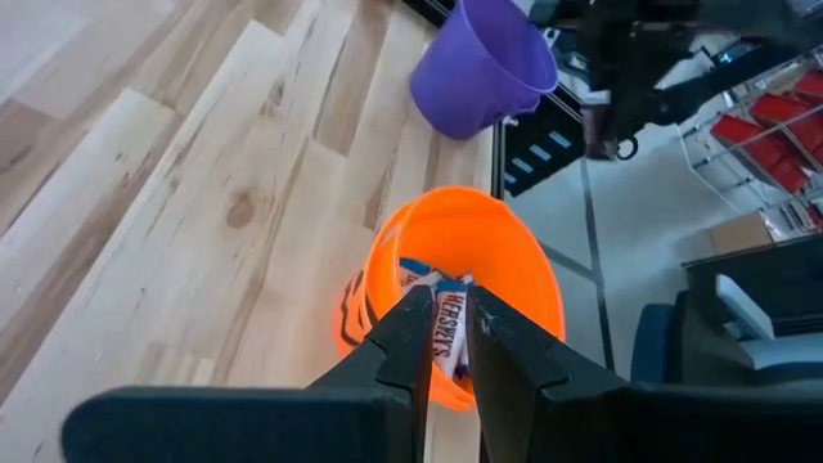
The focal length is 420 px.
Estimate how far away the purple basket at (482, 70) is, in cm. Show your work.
True size ≈ 12.2 cm
Opposite edges: (440, 31), (521, 112)
Size in the image = √((521 − 440)² + (112 − 31)²) = 115 px
Depth = focal length × true size / size in the image = 420 × 12.2 / 115 = 44.6 cm
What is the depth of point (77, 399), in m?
0.223
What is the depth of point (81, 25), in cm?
30.5
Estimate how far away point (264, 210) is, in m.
0.331
